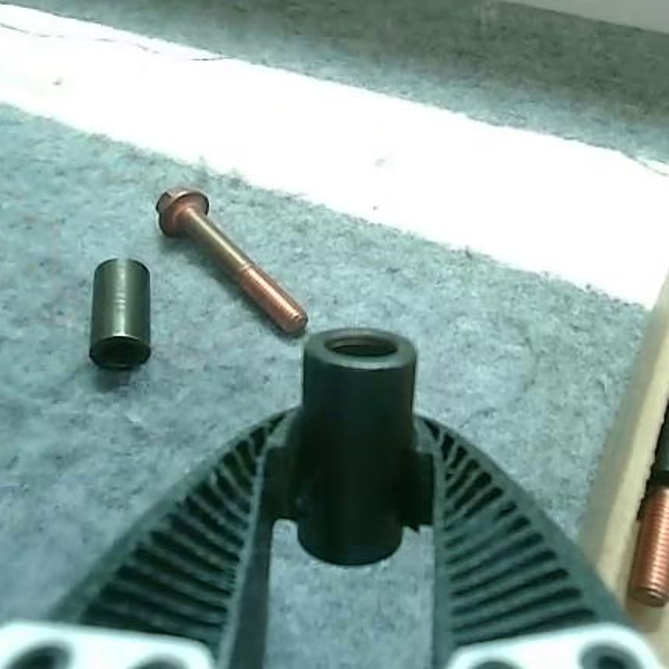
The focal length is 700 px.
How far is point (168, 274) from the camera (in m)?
0.25
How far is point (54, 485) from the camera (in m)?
0.20
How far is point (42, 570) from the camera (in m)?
0.18
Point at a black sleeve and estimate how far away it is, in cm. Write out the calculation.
Location: (356, 421)
Opposite edges: (350, 566), (363, 328)
Apparent size = sqrt((363 - 350)**2 + (566 - 328)**2) = 238 px
Physical size ~ 4.1 cm
Distance from the camera = focal length * physical size / apparent size = 700 * 4.1 / 238 = 12.1 cm
